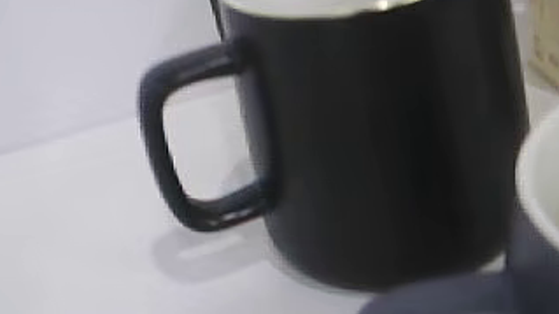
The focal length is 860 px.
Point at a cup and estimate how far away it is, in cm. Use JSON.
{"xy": [368, 49], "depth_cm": 21.8}
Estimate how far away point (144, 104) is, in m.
0.240
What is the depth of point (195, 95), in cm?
40.5
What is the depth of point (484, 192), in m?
0.248
